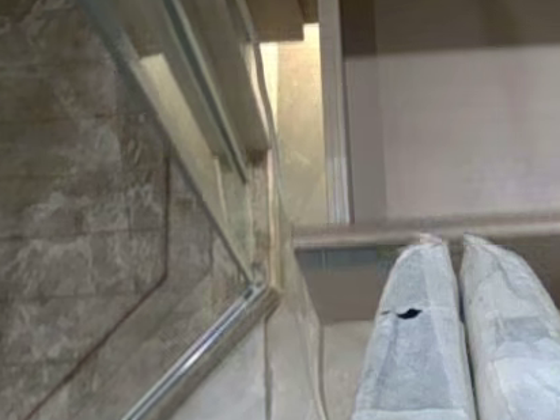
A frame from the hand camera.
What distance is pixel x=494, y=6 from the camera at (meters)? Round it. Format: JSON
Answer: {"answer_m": 0.86}
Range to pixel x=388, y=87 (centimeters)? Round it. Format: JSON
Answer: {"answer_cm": 84}
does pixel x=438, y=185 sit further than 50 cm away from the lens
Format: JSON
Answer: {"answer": true}
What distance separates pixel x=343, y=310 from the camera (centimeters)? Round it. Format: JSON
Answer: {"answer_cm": 75}
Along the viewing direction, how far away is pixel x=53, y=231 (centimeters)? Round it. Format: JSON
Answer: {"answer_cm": 107}
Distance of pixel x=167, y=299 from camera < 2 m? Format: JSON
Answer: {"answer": true}
